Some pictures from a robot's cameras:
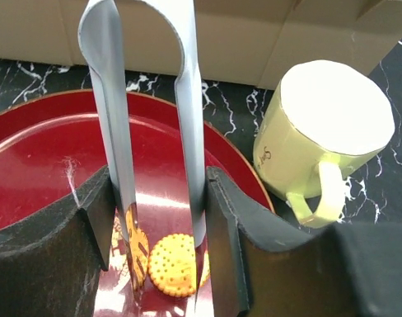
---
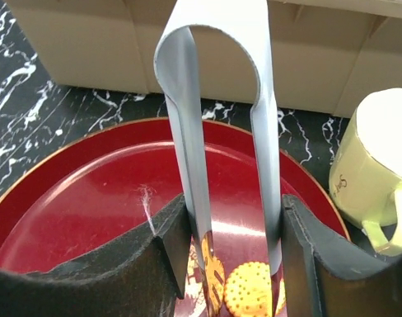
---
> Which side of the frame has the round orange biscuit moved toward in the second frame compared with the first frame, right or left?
right
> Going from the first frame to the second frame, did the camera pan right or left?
left
